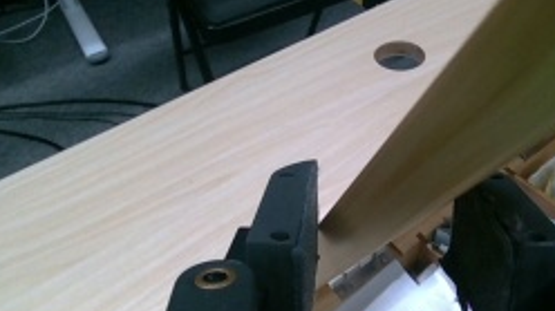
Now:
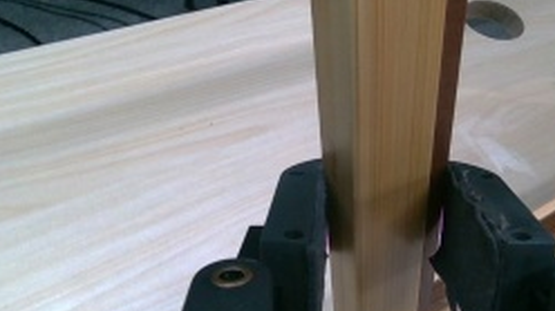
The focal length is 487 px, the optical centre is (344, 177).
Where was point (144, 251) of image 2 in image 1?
[153, 276]
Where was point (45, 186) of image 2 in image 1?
[81, 246]
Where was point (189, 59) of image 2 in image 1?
[169, 137]
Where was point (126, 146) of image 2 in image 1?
[132, 208]
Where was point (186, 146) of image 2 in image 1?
[175, 200]
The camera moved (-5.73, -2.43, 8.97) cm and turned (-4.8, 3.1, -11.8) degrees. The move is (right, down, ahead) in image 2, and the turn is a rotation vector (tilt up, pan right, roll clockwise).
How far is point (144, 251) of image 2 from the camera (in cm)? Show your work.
Same point in image 1: (153, 276)
Lens distortion: small
Without the rotation = (153, 276) rotated by (4.8, -3.1, 11.8) degrees = (112, 192)
Disparity in y = 192 − 251 = -59 px
Pixels from centre = 192 − 177 = 15 px
Depth = (focal length × move down − pixels from centre × move ahead) / disparity = (487 × (-2.43) − 15 × 8.97) / (-59) = (-1183.41 − 134.55) / (-59) = -1317.96 / (-59) = 22.3 cm
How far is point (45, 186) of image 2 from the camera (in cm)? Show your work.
Same point in image 1: (81, 246)
Lens distortion: small
Without the rotation = (81, 246) rotated by (4.8, -3.1, 11.8) degrees = (42, 147)
Disparity in y = 147 − 186 = -39 px
Pixels from centre = 147 − 177 = -30 px
Depth = (focal length × move down − pixels from centre × move ahead) / disparity = (487 × (-2.43) − (-30) × 8.97) / (-39) = (-1183.41 − (-269.1)) / (-39) = -914.31 / (-39) = 23.4 cm
